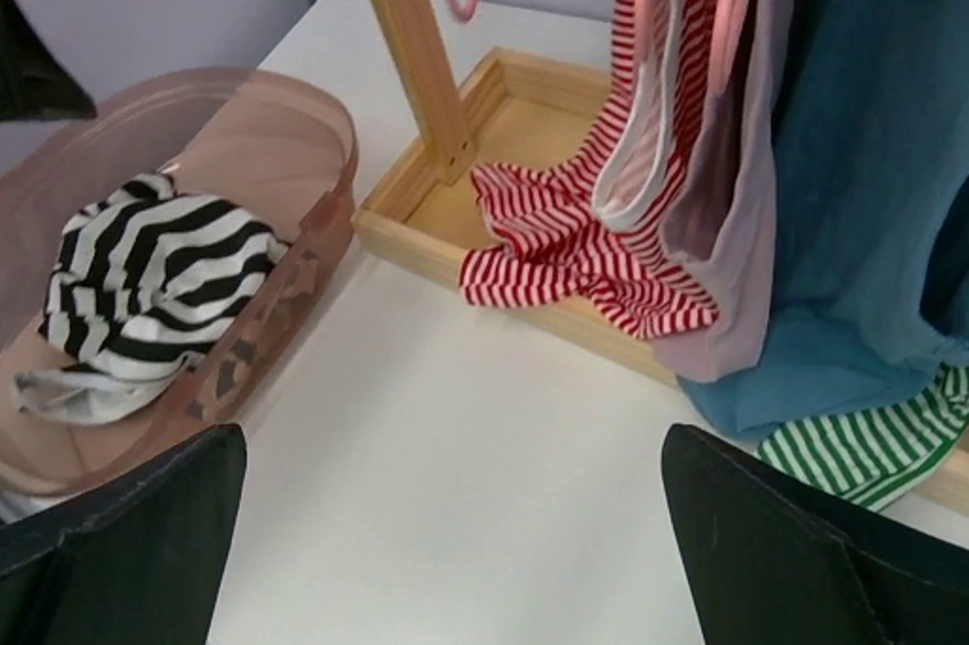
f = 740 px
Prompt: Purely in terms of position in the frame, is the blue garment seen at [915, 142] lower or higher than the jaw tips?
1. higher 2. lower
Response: 1

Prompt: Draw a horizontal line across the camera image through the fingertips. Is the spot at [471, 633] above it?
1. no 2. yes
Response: 1

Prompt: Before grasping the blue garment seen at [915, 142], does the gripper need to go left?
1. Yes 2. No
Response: 2

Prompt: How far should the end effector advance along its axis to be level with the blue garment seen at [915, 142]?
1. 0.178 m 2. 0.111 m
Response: 1

